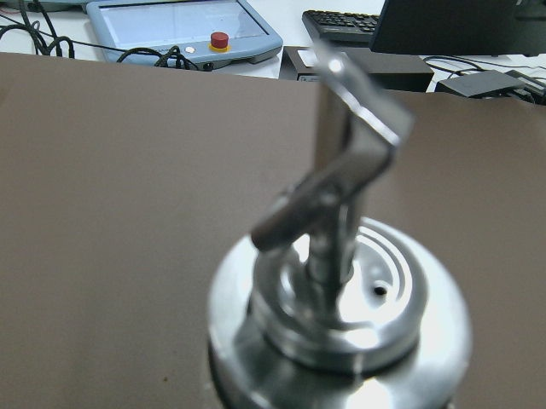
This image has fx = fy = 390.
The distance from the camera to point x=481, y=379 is 25.2 cm.
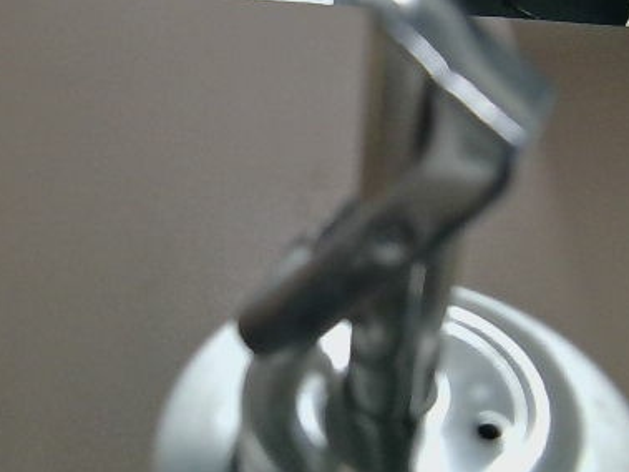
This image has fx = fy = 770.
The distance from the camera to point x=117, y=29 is 43.0 cm.
